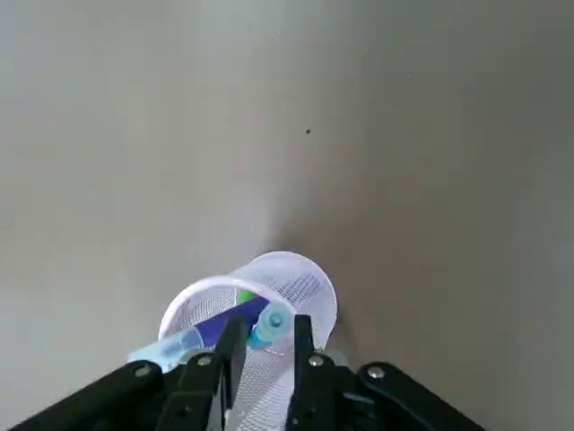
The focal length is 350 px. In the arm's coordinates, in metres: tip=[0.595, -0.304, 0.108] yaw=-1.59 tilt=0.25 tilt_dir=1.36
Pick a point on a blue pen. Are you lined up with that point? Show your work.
Blue pen: pixel (266, 322)
Spot straight below the gripper: (280, 320)
Gap right in the image ≈ -0.007 m
Gap up in the image ≈ -0.002 m
Image right, in the arm's axes = (cos(yaw), sin(yaw)) = (cos(-1.59), sin(-1.59)) = (-0.019, -1.000)
Image up, in the arm's axes = (-sin(yaw), cos(yaw)) = (1.000, -0.019)
Move = gap right * image right + gap up * image up = -0.007 * (-0.019, -1.000) + (-0.002) * (1.000, -0.019) = (-0.002, 0.007) m
Goal = tip + move = (0.595, -0.304) + (-0.002, 0.007) = (0.593, -0.297) m
Length of the move = sqrt((-0.002)^2 + 0.007^2) = 0.007 m
Lined up (within 0.02 m)? 0.007 < 0.02, so yes
